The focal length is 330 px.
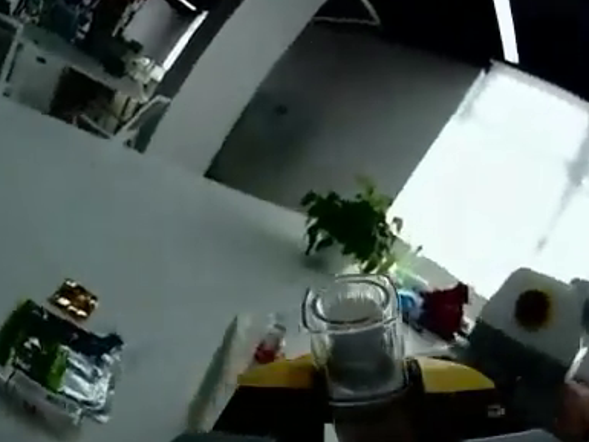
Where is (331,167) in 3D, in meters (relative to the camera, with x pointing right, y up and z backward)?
(0.344, 0.511, -3.059)

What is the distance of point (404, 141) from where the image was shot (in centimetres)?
267.2

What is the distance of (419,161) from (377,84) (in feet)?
3.176

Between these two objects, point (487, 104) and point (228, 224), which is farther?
point (487, 104)

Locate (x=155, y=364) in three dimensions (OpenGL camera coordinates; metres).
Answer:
(-0.197, -0.189, -0.379)

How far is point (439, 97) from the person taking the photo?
2.539 metres

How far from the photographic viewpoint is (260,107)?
12.334 ft

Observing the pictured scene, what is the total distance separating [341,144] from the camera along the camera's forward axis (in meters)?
3.042

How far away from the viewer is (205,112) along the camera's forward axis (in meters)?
2.833

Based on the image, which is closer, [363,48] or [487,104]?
[487,104]

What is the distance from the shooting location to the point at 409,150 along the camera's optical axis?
263.4cm

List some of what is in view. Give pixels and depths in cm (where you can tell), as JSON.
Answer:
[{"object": "potted plant", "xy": [358, 227], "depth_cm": 107.1}, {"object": "small gold packet", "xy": [71, 297]}]

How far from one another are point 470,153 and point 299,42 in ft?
8.661

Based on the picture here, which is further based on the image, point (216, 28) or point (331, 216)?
point (216, 28)

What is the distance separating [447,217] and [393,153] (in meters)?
0.752

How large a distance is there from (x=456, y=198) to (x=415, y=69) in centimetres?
135.9

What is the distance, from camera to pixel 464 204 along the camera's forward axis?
2.300 metres

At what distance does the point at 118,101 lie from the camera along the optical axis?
11.028ft
